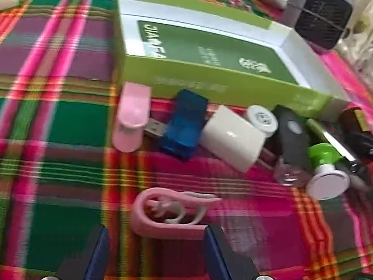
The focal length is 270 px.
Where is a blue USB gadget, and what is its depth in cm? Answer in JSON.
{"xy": [182, 121], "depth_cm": 16.8}
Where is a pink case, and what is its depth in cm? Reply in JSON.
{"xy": [130, 116], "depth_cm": 15.0}
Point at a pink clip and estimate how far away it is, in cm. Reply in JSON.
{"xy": [169, 214], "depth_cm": 13.8}
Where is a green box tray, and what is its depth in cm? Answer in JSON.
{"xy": [200, 74], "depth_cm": 18.1}
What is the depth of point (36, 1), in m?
0.259
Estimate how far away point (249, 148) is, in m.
0.164
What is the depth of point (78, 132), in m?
0.164
